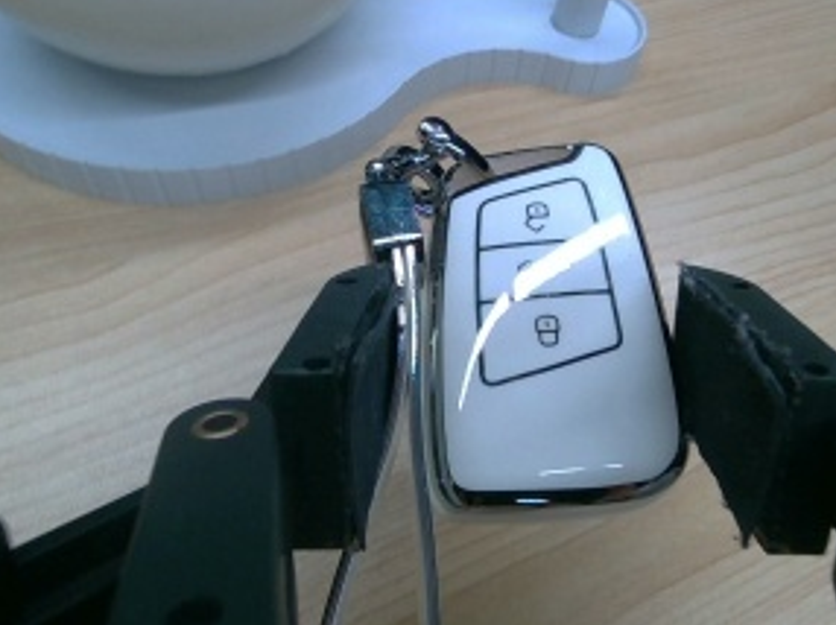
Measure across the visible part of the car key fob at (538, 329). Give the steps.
True size ≈ 3.5 cm
Endpoints: (436, 341), (663, 315)
Size in the image = √((663 - 436)² + (341 - 315)²) = 228 px
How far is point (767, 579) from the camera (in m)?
0.16
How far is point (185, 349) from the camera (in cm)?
17.3
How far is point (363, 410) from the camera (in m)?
0.08
